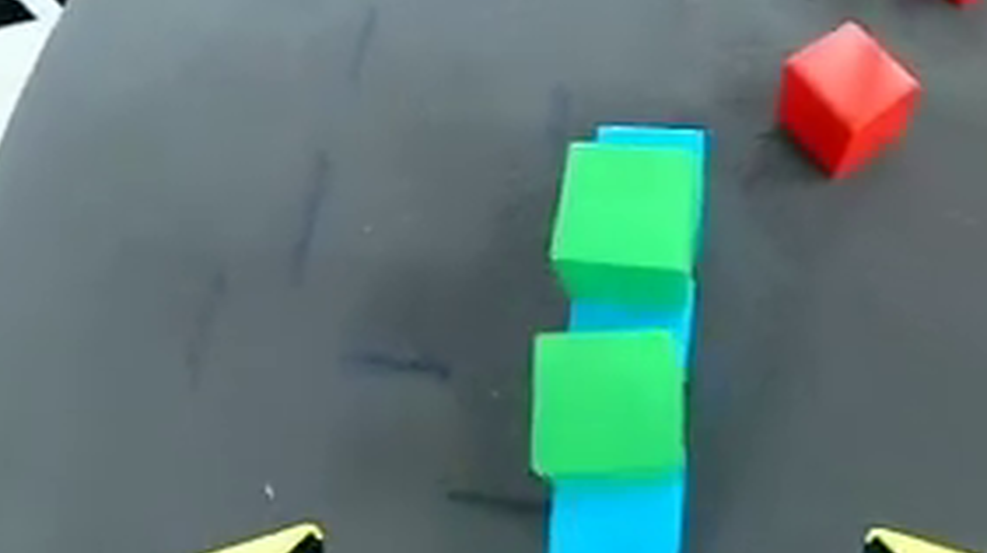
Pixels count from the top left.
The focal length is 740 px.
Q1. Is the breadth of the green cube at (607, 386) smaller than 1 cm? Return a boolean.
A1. false

